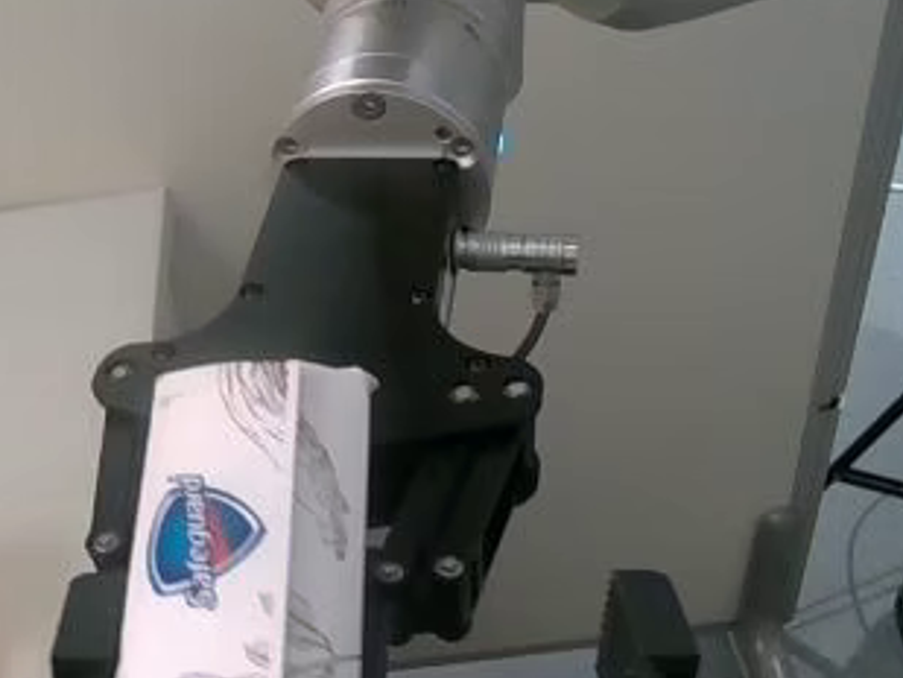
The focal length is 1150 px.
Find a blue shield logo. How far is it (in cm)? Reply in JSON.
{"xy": [206, 533], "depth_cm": 14.2}
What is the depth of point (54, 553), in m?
0.608
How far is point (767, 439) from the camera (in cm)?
121.1
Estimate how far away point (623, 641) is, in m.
0.168
